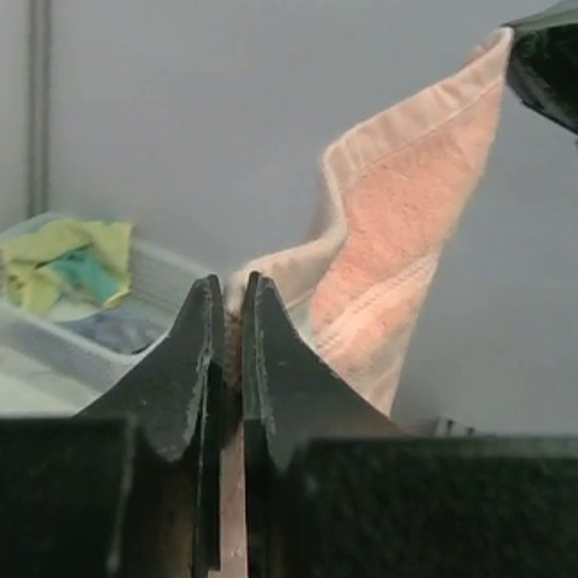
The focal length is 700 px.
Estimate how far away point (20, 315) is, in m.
0.95
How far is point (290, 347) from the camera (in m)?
0.10
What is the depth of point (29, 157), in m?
1.15
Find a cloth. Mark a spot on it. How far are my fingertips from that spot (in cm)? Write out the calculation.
Where the fingertips would meet: at (234, 283), depth ≈ 14.9 cm
Cloth: at (75, 256), depth ≈ 114.4 cm
Forward = object depth - fingertip depth = 114.4 - 14.9 = 99.5 cm
Right of the fingertips ≈ -27.1 cm
Down from the fingertips ≈ 8.1 cm
Total distance = √(forward² + right² + down²) = √(99.5² + (-27.1)² + 8.1²) = 103.4 cm
